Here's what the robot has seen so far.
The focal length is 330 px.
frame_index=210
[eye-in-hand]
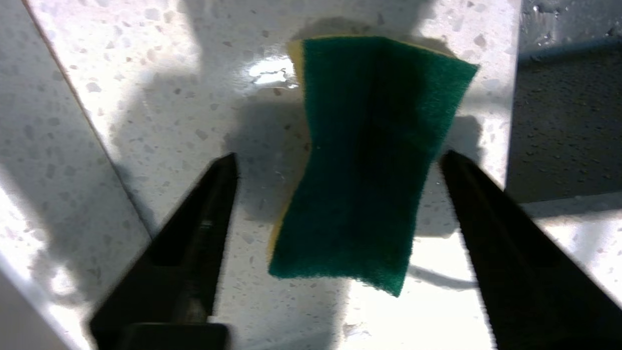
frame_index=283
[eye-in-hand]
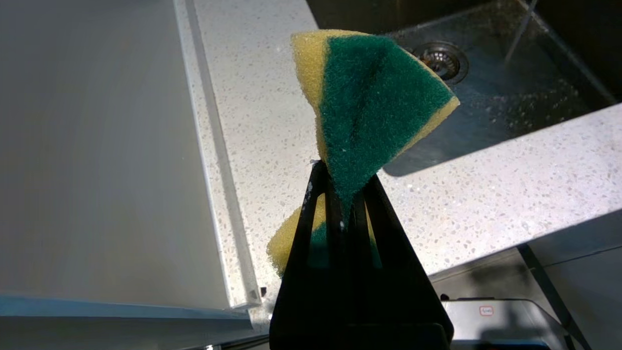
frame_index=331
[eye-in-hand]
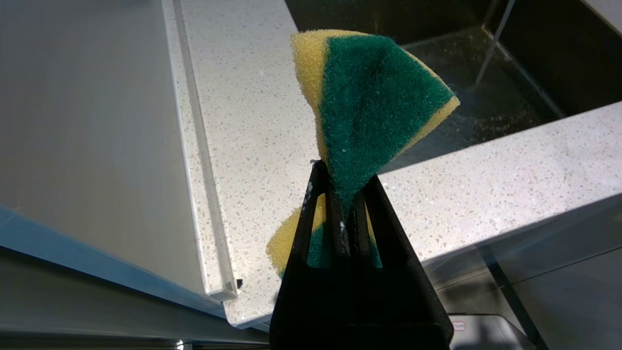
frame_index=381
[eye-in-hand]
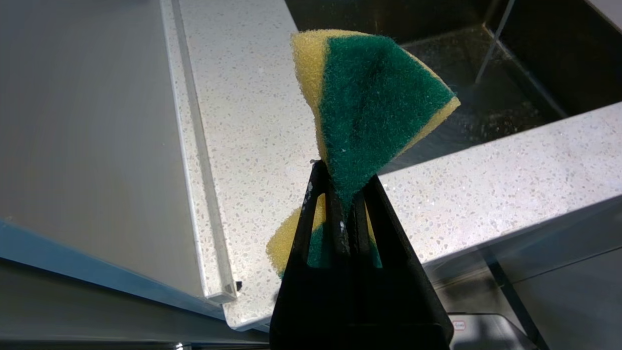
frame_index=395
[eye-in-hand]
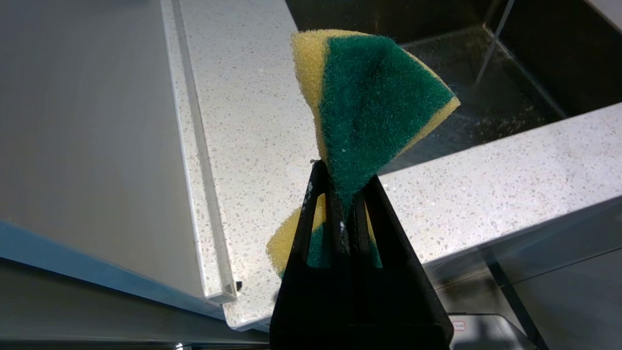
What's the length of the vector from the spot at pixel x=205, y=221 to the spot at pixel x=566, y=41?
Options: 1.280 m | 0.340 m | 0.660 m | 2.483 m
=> 0.660 m
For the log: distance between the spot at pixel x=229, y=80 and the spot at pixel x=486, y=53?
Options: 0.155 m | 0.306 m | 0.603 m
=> 0.603 m
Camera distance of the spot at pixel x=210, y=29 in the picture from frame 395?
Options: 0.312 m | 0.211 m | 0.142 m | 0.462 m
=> 0.462 m
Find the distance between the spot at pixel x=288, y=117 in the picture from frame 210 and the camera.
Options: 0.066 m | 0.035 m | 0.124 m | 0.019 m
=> 0.124 m
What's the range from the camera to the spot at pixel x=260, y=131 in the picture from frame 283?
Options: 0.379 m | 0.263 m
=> 0.379 m
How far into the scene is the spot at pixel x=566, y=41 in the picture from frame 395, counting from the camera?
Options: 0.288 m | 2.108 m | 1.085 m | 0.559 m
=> 0.559 m
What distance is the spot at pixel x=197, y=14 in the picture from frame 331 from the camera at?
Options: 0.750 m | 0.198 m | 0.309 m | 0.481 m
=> 0.481 m
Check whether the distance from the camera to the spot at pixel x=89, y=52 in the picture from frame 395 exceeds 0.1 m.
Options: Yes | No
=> Yes
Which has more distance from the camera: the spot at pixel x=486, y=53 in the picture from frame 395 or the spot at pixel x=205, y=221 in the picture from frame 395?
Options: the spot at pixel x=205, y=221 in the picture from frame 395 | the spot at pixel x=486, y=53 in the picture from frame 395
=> the spot at pixel x=486, y=53 in the picture from frame 395
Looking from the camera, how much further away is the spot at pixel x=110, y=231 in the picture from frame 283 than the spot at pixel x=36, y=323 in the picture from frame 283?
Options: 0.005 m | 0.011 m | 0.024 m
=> 0.024 m
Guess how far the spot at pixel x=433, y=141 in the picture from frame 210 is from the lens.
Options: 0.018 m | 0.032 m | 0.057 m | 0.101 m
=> 0.101 m
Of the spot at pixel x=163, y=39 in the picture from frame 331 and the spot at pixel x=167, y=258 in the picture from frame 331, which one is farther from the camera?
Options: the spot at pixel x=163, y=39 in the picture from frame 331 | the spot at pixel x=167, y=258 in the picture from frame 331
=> the spot at pixel x=163, y=39 in the picture from frame 331
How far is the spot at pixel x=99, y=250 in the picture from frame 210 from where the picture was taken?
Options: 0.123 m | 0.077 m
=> 0.123 m
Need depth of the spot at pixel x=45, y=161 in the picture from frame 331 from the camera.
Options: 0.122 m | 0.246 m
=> 0.122 m
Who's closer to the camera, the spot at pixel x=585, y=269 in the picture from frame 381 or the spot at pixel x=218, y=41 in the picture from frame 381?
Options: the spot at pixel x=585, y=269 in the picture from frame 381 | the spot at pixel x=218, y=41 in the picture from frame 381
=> the spot at pixel x=218, y=41 in the picture from frame 381
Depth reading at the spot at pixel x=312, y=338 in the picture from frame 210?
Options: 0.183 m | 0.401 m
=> 0.183 m
